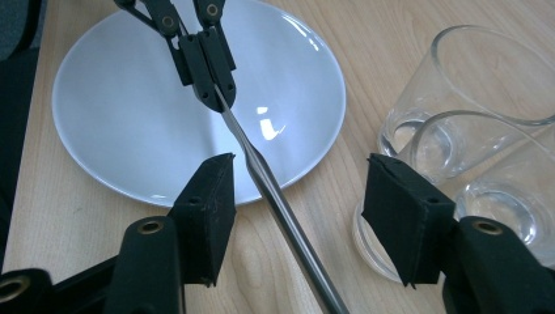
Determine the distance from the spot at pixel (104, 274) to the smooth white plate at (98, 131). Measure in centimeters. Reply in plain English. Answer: Roughly 15.0 cm in a straight line.
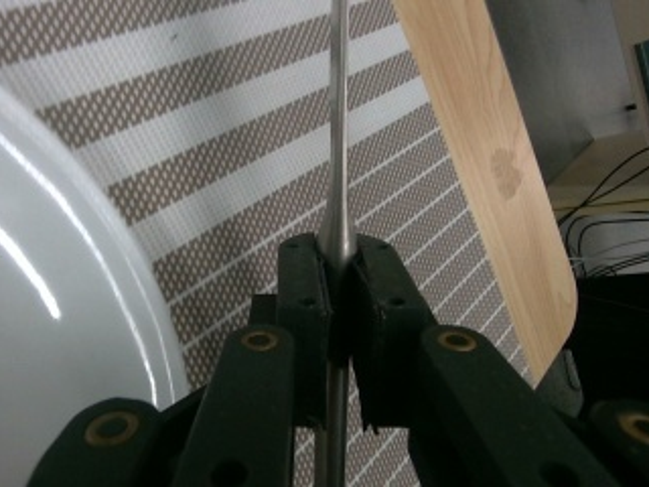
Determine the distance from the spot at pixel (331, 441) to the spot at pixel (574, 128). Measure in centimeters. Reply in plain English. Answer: Roughly 180.2 cm in a straight line.
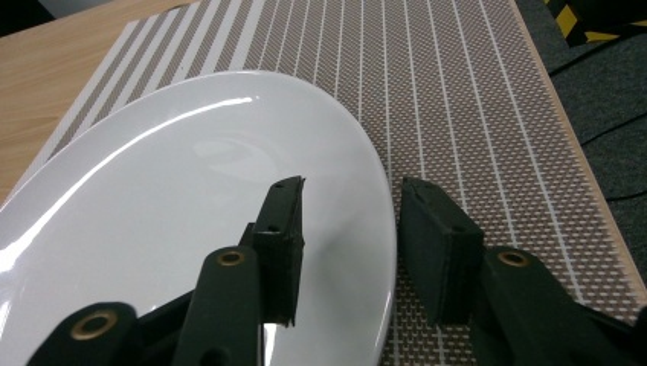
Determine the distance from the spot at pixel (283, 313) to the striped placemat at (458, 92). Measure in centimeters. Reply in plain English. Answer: Roughly 12.1 cm in a straight line.
